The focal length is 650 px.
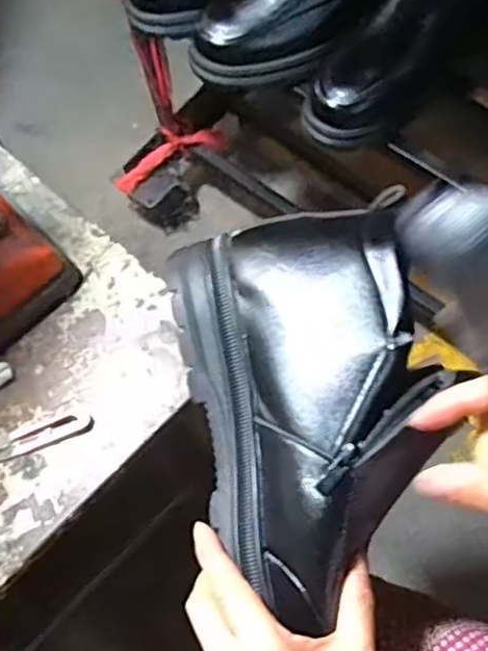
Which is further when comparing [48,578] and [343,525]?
[48,578]

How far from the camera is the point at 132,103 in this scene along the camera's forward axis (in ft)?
4.218

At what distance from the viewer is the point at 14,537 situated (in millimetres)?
524

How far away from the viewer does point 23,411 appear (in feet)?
1.893

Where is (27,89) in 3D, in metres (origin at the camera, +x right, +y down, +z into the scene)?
(-0.405, -0.430, 1.333)

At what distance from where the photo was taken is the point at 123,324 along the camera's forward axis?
60.7 centimetres

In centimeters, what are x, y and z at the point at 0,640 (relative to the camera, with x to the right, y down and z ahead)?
(-31.8, 41.2, 81.0)

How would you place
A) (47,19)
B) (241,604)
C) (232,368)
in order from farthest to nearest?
(47,19) > (232,368) > (241,604)

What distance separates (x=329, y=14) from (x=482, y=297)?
589 millimetres

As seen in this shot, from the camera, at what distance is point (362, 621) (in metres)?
0.299

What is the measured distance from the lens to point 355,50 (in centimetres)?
72.1

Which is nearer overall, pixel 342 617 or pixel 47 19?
pixel 342 617

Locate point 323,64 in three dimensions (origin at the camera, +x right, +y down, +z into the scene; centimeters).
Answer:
(8.5, -26.7, 73.4)

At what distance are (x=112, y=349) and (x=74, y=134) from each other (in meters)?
0.807

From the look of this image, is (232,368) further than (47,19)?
No

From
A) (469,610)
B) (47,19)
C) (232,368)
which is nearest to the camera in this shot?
(232,368)

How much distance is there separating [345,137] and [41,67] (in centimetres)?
85.0

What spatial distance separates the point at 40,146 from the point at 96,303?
77.8 cm

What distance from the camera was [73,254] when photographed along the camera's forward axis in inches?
25.47

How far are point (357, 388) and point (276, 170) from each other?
892 millimetres

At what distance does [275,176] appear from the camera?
119.1cm

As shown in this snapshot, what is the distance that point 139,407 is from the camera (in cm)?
56.2

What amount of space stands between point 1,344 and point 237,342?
315 mm
